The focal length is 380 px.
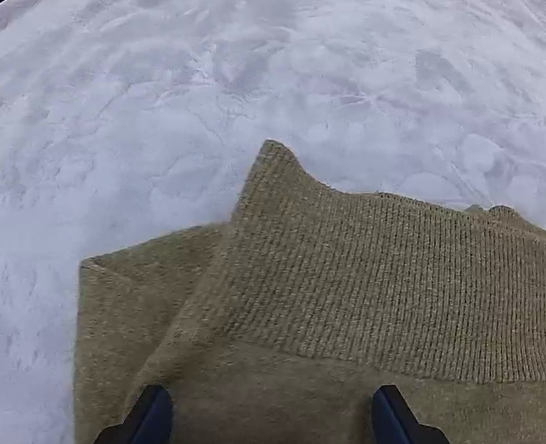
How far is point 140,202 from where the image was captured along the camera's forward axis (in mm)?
155

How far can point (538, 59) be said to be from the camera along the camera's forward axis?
27.0cm

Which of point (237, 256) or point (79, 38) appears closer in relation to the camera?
point (237, 256)

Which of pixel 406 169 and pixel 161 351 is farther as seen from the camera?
pixel 406 169

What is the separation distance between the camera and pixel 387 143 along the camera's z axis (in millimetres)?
185

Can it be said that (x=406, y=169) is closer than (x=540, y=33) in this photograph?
Yes

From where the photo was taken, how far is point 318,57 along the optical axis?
0.216 meters

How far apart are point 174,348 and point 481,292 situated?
125 millimetres

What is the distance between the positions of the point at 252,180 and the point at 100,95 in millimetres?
107

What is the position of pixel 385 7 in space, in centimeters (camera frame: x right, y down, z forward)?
(9.2, -18.5, 27.0)

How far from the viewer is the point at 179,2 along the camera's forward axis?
0.240 metres

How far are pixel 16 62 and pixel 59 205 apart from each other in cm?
15.0

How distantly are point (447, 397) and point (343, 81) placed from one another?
172 mm

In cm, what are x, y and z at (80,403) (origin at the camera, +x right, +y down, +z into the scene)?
(-6.8, 6.1, 10.8)

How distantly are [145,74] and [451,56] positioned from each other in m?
0.212

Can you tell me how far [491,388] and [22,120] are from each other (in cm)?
26.9

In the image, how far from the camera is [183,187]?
161 millimetres

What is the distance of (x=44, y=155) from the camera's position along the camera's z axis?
165mm

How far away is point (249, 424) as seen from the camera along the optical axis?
109mm

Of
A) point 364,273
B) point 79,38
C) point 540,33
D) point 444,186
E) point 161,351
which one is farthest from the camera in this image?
point 540,33

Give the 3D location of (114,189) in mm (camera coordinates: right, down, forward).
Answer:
(-70, -16, 158)

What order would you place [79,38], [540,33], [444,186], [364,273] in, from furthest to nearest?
[540,33]
[79,38]
[444,186]
[364,273]

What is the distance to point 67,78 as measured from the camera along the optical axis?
0.633ft
